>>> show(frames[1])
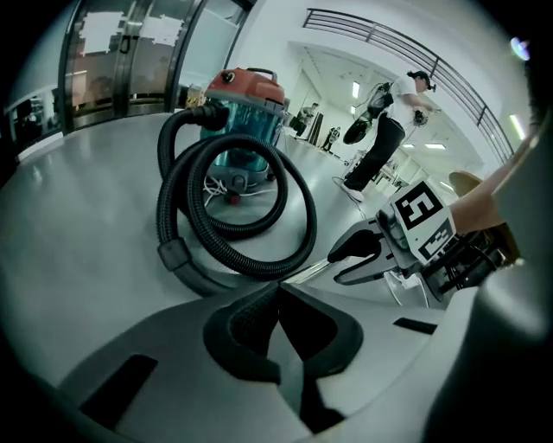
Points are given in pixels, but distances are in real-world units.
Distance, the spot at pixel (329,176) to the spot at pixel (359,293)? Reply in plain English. Roughly 1282 mm in a straight line.
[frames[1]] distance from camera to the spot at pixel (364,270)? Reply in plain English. The camera is 170 mm from the spot at pixel (364,270).
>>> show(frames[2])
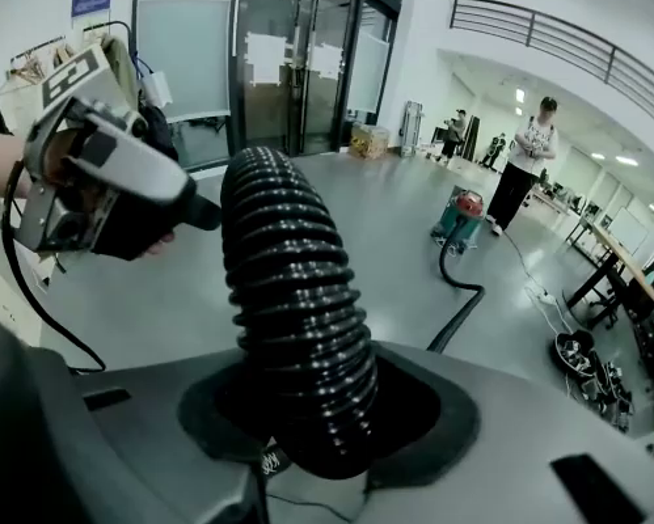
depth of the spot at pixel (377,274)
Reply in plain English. 1282 mm, roughly.
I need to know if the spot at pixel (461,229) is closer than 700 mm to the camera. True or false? False.
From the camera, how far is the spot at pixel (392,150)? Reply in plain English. Estimated at 3595 mm.
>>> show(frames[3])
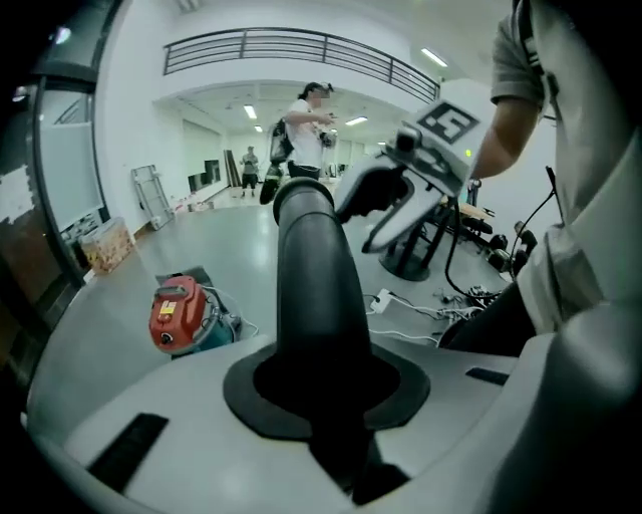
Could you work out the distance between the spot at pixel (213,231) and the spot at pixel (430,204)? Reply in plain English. Roughly 2424 mm in a straight line.
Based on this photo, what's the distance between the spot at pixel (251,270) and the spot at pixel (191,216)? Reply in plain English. Roughly 2385 mm in a straight line.
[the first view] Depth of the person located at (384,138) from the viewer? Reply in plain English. About 800 mm from the camera.
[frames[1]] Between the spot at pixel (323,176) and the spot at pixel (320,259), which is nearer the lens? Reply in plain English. The spot at pixel (320,259) is the nearer one.
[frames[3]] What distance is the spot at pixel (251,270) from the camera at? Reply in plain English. It's roughly 1269 mm from the lens.
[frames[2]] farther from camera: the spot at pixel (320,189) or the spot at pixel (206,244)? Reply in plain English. The spot at pixel (320,189) is the farther one.
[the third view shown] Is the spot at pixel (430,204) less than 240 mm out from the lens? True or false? True.
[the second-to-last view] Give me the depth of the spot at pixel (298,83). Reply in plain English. The depth is 1897 mm.
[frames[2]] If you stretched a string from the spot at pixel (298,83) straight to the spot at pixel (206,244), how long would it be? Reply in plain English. About 2233 mm.
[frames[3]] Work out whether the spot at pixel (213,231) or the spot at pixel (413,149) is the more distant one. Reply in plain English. Farther: the spot at pixel (213,231)
